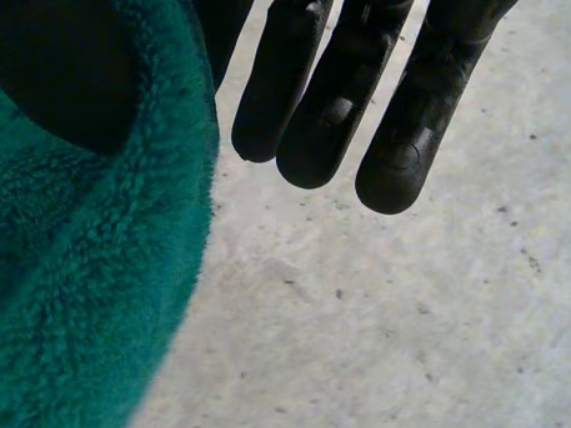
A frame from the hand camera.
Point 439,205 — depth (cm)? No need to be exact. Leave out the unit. 66
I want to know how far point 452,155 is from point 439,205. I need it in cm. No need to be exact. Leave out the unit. 8
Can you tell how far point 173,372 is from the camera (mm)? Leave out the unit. 544
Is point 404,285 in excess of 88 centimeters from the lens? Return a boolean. False
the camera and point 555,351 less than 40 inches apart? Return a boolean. True
